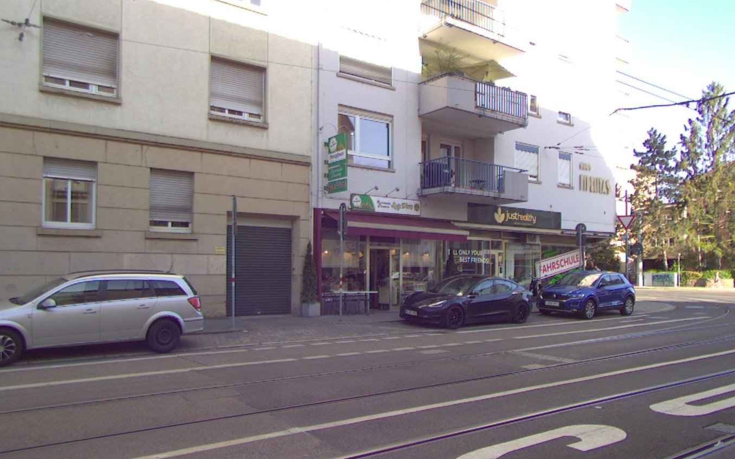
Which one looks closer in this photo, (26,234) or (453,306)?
(26,234)

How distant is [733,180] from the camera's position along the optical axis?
5496cm

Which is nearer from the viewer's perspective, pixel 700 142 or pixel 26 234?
pixel 26 234

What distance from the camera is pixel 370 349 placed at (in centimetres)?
963

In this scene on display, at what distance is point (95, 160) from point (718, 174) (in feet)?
233

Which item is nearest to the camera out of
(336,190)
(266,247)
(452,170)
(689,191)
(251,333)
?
(251,333)

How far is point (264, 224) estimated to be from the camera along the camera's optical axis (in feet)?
52.8

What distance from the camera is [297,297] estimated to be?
16.2 m

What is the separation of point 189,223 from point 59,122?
392 centimetres

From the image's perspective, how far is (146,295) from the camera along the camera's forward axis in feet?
32.3

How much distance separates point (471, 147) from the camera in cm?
2282

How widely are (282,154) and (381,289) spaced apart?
21.3 ft

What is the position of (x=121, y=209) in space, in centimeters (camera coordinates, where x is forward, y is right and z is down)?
(1318, -626, -50)

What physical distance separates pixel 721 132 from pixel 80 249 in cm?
6149

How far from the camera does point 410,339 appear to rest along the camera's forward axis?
36.7ft

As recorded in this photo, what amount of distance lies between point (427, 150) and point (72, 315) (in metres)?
15.2

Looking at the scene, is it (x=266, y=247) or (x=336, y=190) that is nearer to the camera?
(x=266, y=247)

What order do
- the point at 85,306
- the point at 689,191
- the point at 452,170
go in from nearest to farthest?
the point at 85,306, the point at 452,170, the point at 689,191

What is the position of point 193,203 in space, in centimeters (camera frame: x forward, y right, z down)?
(1437, -478, -69)

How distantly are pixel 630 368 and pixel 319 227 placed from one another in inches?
451

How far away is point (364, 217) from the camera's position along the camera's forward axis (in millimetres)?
17539

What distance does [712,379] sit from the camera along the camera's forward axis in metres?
7.34

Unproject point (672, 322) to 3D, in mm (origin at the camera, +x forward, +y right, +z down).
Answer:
(14943, 8265, 2441)
